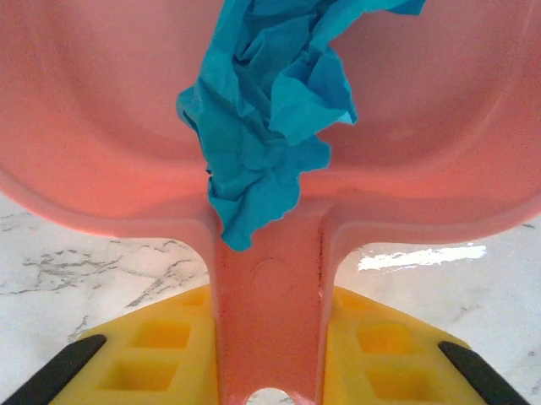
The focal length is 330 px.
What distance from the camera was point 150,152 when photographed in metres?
0.094

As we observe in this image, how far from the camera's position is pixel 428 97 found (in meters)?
0.089

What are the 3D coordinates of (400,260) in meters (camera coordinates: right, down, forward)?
(0.041, 0.019, 0.104)

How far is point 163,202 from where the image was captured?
3.15 inches

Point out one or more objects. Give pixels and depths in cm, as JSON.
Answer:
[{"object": "blue scrap", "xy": [262, 110], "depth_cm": 6.5}, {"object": "pink dustpan", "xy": [110, 110], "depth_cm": 9.2}]

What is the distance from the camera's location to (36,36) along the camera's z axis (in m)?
0.085

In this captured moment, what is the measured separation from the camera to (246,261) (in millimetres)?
73

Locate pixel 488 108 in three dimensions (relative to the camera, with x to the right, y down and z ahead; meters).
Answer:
(0.058, -0.025, 0.087)

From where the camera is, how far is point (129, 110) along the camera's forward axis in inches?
3.63

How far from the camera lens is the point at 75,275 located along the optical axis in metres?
0.109

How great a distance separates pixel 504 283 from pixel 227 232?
93 millimetres

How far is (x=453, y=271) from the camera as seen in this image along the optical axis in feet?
0.342

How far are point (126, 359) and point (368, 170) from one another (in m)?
0.074

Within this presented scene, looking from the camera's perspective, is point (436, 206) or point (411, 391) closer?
point (411, 391)

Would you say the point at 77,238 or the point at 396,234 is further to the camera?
the point at 77,238

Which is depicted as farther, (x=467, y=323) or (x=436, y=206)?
(x=467, y=323)

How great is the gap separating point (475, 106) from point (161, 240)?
3.89 inches

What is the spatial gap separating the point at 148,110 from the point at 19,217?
2.19 inches
